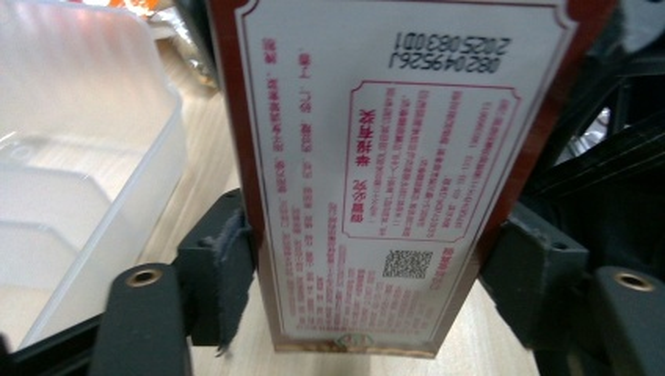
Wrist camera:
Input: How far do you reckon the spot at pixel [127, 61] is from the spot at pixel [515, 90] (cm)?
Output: 21.1cm
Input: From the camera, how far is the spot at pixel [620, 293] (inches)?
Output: 2.3in
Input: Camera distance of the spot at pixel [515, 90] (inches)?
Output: 2.2in
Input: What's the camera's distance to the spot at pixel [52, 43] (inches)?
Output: 7.5in
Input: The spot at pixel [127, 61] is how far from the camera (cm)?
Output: 19.5cm
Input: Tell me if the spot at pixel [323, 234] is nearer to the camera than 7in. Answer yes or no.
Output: Yes
